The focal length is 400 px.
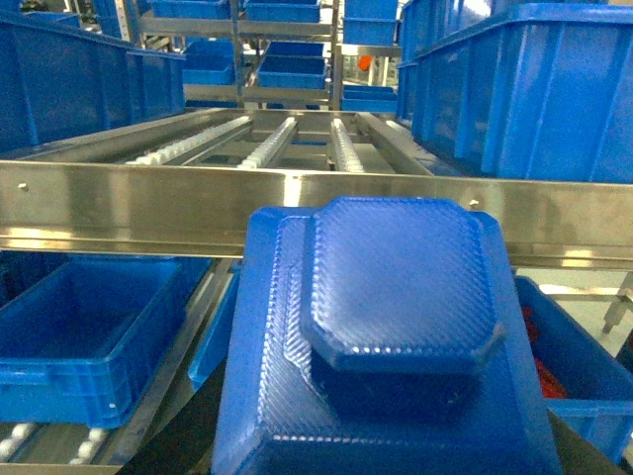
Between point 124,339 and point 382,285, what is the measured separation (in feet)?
2.681

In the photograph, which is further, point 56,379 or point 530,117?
point 56,379

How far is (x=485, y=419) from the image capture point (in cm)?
6.1

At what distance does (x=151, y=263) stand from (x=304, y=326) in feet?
3.718

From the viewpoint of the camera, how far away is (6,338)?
86.3 centimetres

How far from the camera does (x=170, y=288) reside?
101.9 cm

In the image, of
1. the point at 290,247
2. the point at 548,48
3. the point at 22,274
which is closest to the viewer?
the point at 290,247

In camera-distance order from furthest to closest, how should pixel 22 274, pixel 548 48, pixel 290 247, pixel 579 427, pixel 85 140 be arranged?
pixel 22 274 > pixel 579 427 > pixel 85 140 > pixel 548 48 > pixel 290 247

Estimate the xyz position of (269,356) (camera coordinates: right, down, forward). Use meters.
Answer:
(-0.009, 0.017, 0.064)

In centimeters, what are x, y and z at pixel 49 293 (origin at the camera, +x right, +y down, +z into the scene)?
(-69.8, 11.7, 100.6)

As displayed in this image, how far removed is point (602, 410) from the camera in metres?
0.680

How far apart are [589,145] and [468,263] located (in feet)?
1.374

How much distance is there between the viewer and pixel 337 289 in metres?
0.063

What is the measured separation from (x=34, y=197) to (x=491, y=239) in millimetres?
473

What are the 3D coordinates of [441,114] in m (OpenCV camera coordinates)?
(0.176, -0.204, 0.611)

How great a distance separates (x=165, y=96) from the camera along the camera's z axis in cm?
110.0

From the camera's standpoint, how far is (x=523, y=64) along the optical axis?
1.219ft

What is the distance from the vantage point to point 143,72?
947 mm

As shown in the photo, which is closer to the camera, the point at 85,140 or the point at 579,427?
the point at 85,140

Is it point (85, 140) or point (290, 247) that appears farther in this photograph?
point (85, 140)

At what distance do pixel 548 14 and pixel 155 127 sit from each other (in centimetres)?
67.0

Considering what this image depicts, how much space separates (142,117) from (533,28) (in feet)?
2.843

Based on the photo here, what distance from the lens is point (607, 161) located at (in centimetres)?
40.0
